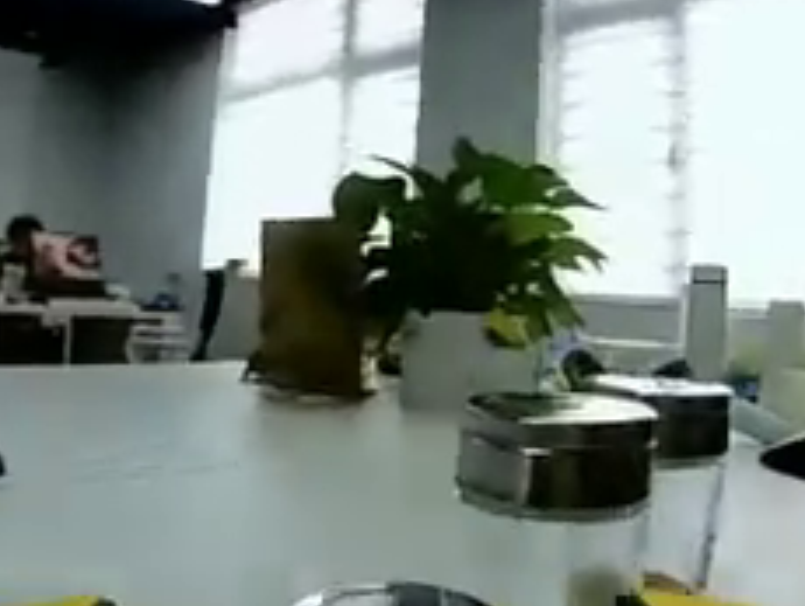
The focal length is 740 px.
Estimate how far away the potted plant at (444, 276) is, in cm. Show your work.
Physical size ≈ 30.2 cm
Edges: (363, 300), (578, 238)
Size in pixels = sqrt((578 - 363)^2 + (300 - 238)^2) = 224 px
Distance = focal length * physical size / size in pixels = 740 * 30.2 / 224 = 99.8 cm
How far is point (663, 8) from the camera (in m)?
2.43
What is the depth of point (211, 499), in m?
0.49
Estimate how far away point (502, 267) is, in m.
0.94
